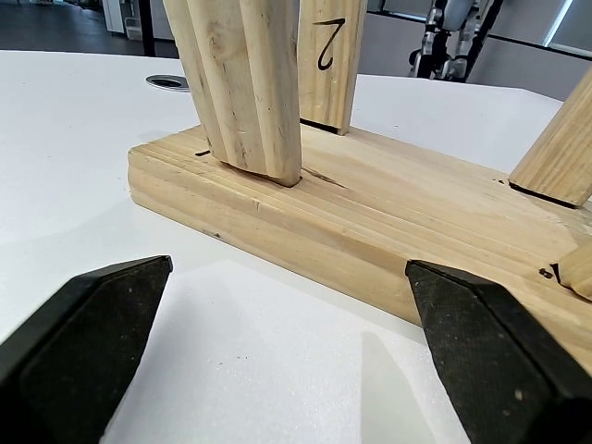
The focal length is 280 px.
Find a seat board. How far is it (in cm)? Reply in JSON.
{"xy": [305, 240], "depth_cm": 12.5}
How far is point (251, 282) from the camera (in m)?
0.13
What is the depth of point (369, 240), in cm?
11.5
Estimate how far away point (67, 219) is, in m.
0.14
